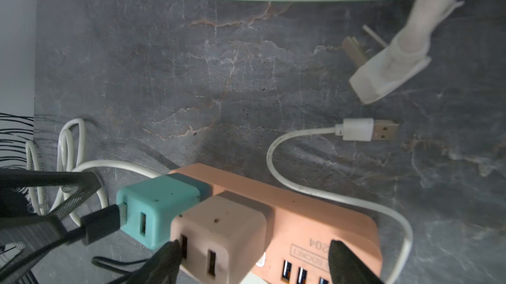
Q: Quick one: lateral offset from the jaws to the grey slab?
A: 67 mm to the left
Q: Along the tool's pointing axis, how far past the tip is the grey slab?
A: 132 mm
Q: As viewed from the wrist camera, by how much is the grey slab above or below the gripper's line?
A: 54 mm up
